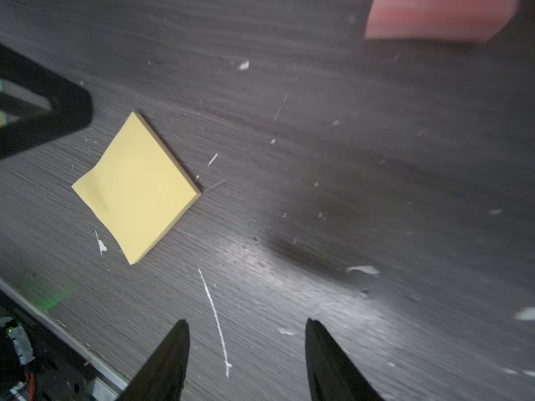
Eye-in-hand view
- gripper-frame vertical shift to the curled pink page @ (440,20): up 110 mm
- forward reach from the jaw tips to the curled pink page @ (440,20): 55 mm
- the curled pink page @ (440,20) horizontal side vs hand: right
